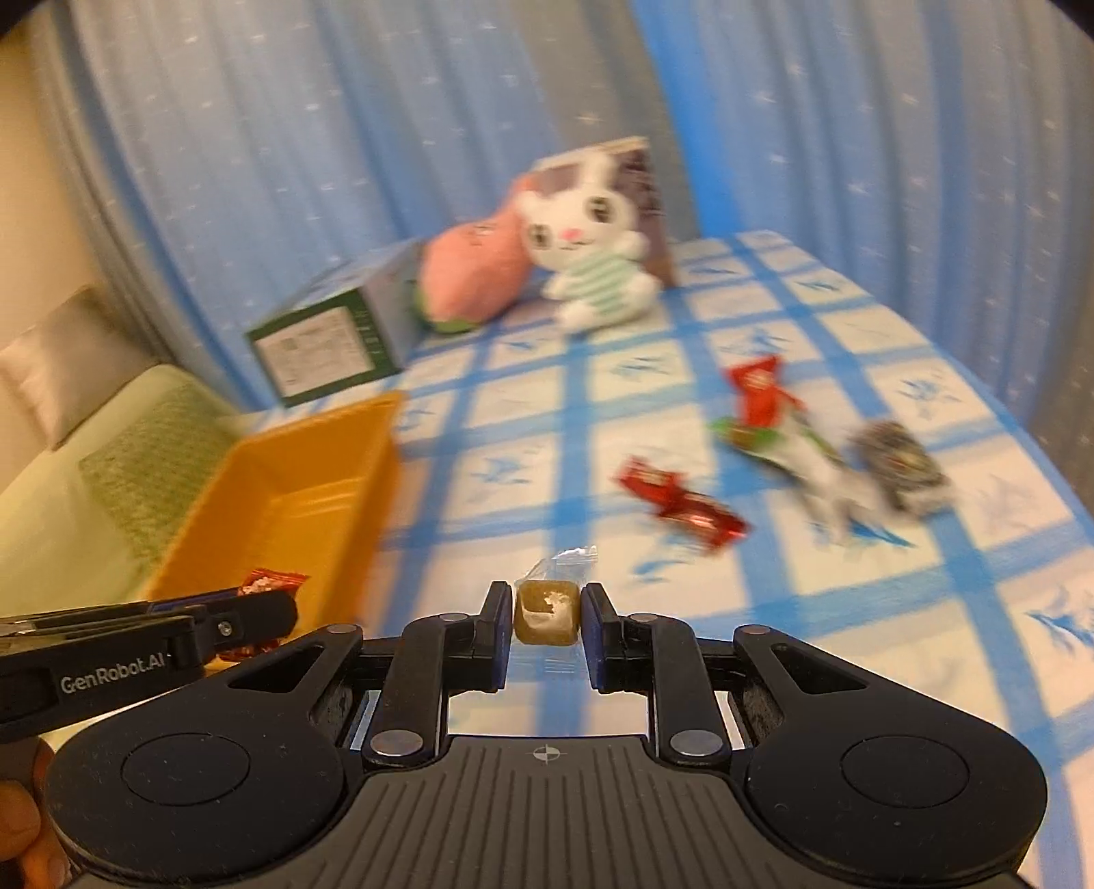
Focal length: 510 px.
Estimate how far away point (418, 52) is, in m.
0.624
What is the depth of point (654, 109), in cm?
60.8
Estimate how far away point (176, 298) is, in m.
1.137
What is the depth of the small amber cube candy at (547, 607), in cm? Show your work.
Actual size ≈ 1.7 cm
Edges: (545, 644), (549, 580)
Apparent size = √((549 - 545)² + (644 - 580)²) = 64 px
Distance from the camera = focal length × actual size / apparent size = 510 × 1.7 / 64 = 13.5 cm
